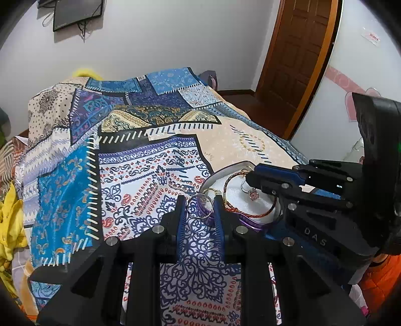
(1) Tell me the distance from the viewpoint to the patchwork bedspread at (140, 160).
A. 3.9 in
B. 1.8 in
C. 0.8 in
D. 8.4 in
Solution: D. 8.4 in
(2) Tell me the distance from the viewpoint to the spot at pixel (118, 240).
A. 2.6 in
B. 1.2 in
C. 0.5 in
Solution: A. 2.6 in
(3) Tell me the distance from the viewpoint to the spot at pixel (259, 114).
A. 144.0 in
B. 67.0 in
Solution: B. 67.0 in
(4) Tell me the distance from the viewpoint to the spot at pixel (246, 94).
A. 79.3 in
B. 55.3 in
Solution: A. 79.3 in
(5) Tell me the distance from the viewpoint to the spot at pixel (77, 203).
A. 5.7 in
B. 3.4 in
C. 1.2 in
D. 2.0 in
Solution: A. 5.7 in
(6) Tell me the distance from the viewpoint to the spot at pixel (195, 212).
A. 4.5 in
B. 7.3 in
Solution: B. 7.3 in
